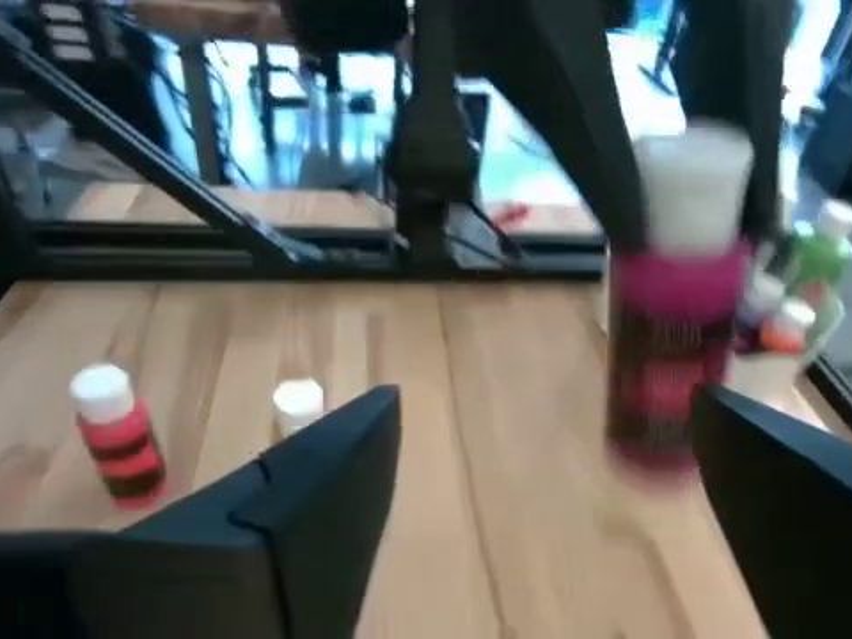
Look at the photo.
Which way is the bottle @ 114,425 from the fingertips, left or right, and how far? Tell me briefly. 22.9 cm to the left, approximately.
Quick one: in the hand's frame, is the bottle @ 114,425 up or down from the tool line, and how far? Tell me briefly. 11.5 cm down in the tool frame.
